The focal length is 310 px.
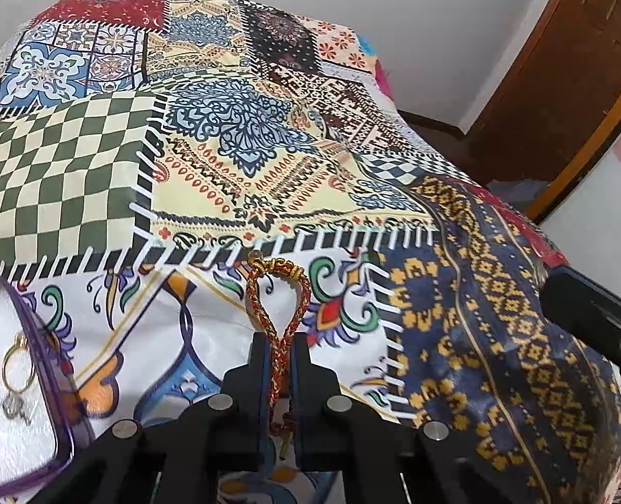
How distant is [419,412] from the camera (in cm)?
14.5

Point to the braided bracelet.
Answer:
[277, 293]

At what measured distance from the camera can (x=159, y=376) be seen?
0.107 metres

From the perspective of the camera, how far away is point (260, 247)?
13.6 cm

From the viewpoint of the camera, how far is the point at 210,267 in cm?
12.3

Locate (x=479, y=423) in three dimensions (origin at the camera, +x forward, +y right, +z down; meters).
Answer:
(0.142, 0.102, 0.098)

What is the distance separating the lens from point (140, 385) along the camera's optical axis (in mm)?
104

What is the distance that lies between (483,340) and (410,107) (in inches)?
76.44

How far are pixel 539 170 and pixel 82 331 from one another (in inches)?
76.45

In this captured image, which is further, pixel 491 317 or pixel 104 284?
pixel 491 317

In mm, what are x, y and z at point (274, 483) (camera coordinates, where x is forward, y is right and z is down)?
(100, -12, 94)

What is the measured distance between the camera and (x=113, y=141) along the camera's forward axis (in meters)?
0.132

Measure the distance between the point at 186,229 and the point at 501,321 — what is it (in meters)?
0.191

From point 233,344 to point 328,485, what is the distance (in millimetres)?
75

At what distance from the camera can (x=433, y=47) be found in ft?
4.485

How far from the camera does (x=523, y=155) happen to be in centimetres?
146.3

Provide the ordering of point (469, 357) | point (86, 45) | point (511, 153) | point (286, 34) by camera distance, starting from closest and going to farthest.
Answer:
point (469, 357), point (86, 45), point (286, 34), point (511, 153)
